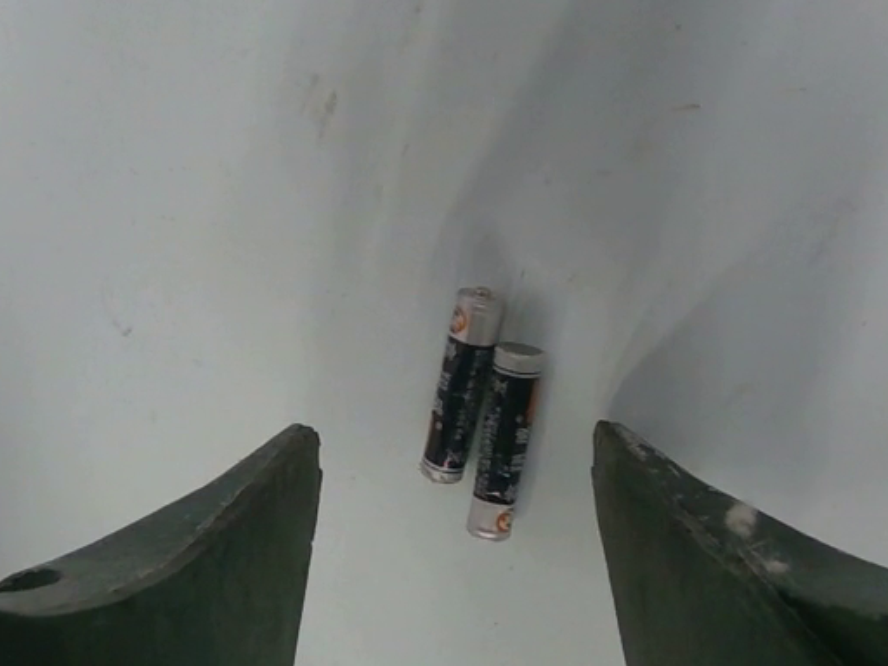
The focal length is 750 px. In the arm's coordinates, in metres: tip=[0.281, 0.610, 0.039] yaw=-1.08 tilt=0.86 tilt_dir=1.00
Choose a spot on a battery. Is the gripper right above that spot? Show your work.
Battery: at (481, 307)
Going straight down, the gripper lands at: (471, 431)
Offset right in the picture ≈ 0.001 m
Offset up in the picture ≈ 0.025 m
Picture right, in the arm's axes = (cos(yaw), sin(yaw)) = (cos(-1.08), sin(-1.08)) = (0.471, -0.882)
Picture up, in the arm's axes = (-sin(yaw), cos(yaw)) = (0.882, 0.471)
Move = offset right × picture right + offset up × picture up = 0.001 × (0.471, -0.882) + 0.025 × (0.882, 0.471) = (0.023, 0.011) m
New position = tip + move = (0.281, 0.610) + (0.023, 0.011) = (0.304, 0.621) m
Distance to move = √(0.023² + 0.011²) = 0.025 m
Lined up (within 0.02 m)? 0.025 ≥ 0.02, so no
